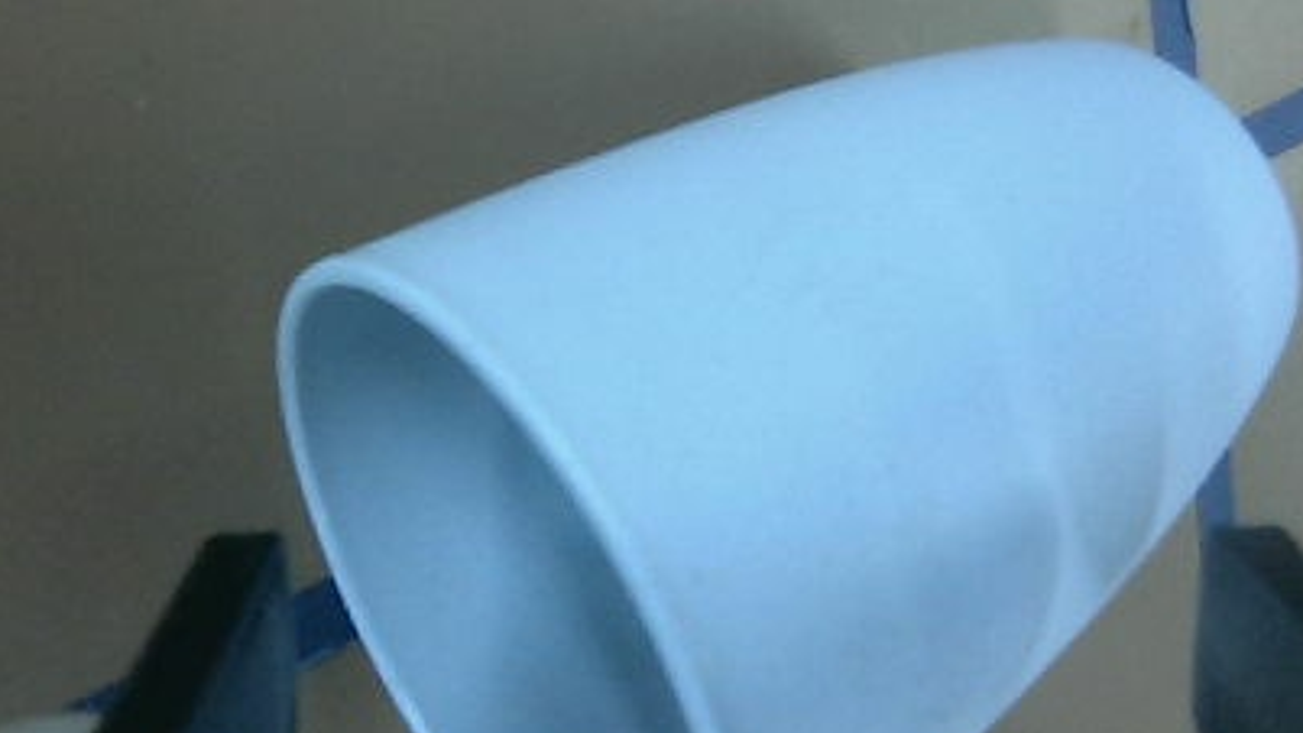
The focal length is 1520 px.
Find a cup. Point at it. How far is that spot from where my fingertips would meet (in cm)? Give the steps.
Where the fingertips would meet: at (741, 567), depth ≈ 15.9 cm
Cup: at (730, 449), depth ≈ 12.5 cm
Forward = object depth - fingertip depth = 12.5 - 15.9 = -3.4 cm
Right of the fingertips ≈ -0.3 cm
Down from the fingertips ≈ -1.8 cm
Straight-line distance = √(forward² + right² + down²) = √((-3.4)² + (-0.3)² + (-1.8)²) = 3.9 cm
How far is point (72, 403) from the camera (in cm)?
16.6
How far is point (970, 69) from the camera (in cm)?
17.4
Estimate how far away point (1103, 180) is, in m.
0.16
